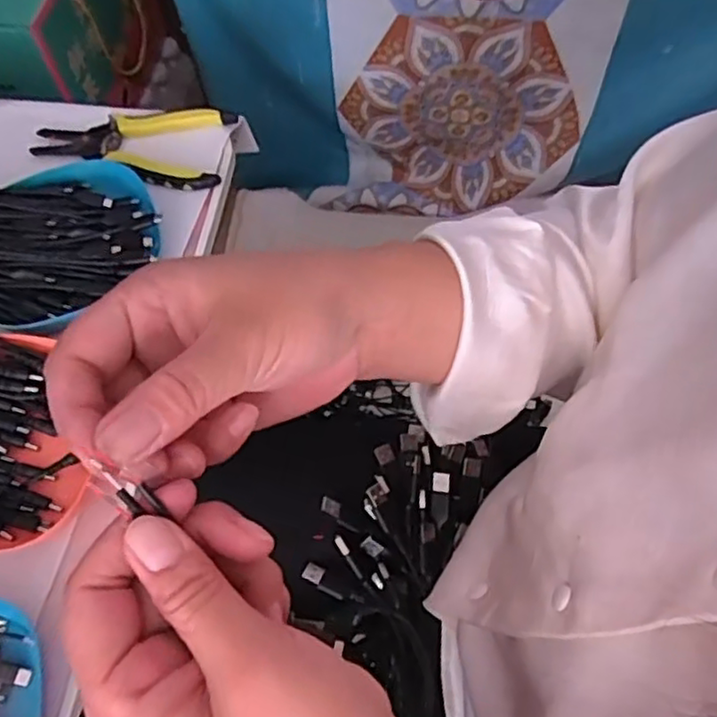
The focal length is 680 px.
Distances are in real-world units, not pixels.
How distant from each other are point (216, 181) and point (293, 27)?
14.44 inches

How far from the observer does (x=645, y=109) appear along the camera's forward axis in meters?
0.803

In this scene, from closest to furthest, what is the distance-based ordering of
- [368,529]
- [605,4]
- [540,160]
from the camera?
[368,529], [605,4], [540,160]

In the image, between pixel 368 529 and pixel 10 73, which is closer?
pixel 368 529

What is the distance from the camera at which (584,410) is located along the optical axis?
310mm

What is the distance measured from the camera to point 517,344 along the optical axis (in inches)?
12.78

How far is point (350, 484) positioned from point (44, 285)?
0.840ft

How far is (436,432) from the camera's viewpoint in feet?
1.227

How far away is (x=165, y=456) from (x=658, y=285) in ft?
0.702

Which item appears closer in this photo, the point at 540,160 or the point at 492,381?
the point at 492,381

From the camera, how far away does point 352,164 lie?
1.004 metres

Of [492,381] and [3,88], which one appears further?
[3,88]

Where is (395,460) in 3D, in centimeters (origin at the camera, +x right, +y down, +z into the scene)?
(2.6, 7.1, 47.3)

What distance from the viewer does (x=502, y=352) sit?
0.324 meters

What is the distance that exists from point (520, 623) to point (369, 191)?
0.763 m

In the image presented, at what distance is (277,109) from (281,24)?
0.131 metres

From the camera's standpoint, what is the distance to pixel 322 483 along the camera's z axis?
46.3 centimetres

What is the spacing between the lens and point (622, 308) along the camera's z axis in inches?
12.54

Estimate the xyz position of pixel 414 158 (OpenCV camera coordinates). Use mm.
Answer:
(79, -283, 956)

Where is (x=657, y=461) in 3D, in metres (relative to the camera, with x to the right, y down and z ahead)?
(0.112, 0.038, 0.252)

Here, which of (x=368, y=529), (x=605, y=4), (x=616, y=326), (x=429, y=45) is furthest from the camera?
(x=429, y=45)

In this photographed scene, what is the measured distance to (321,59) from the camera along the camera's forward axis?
0.846 metres

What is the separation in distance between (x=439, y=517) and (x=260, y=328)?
0.264 m
